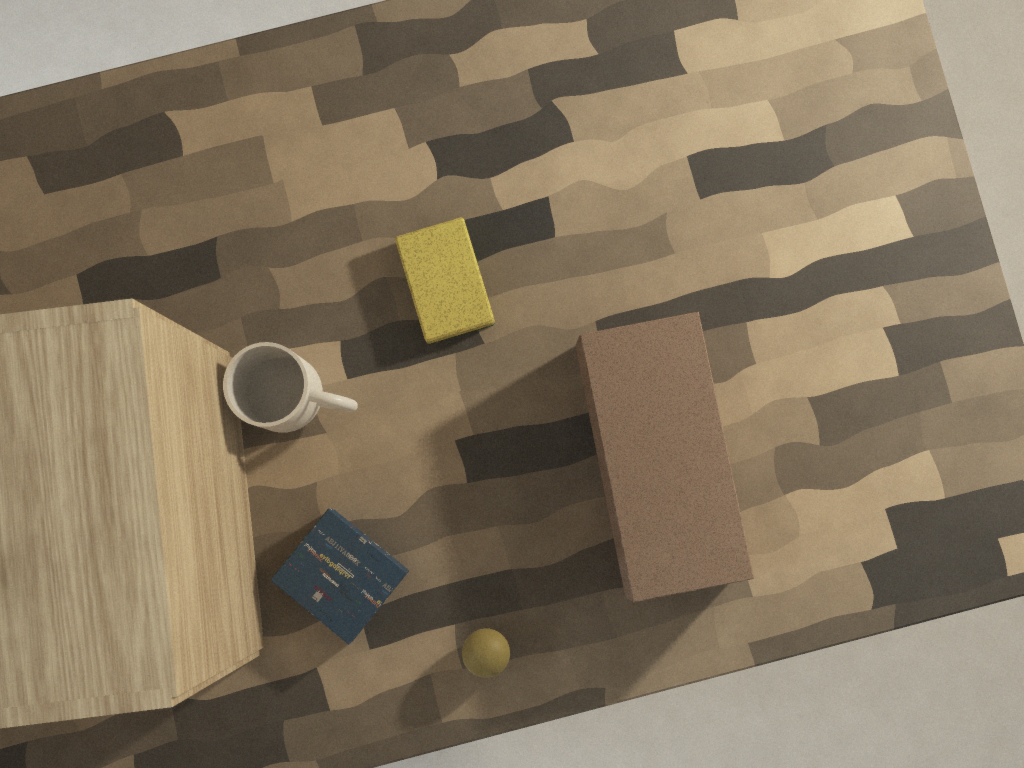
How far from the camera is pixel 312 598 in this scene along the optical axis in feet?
3.651

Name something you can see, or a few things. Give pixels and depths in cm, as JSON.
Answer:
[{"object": "sponge", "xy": [445, 281], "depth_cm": 114.4}, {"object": "ball", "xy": [486, 653], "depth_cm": 110.1}]

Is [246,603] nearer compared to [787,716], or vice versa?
[246,603]

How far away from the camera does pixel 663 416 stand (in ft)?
3.547

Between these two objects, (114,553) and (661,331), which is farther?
(661,331)

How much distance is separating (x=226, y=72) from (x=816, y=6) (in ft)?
1.707

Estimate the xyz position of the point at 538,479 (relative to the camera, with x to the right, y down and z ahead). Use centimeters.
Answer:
(2.3, 8.1, 115.3)

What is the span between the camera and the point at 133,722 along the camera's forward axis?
44.66 inches

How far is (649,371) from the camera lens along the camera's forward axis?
1084 mm

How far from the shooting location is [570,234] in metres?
1.173

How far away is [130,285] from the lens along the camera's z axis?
1.168 metres

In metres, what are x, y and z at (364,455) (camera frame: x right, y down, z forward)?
(-0.126, 0.061, 1.155)

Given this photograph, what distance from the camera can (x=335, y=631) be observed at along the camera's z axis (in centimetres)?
111.0

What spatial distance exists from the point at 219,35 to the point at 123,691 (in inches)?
53.74

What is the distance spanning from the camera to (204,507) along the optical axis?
3.214 ft

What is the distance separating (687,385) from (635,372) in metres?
0.043

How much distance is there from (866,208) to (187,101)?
59.8 cm

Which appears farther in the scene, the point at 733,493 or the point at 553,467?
the point at 553,467
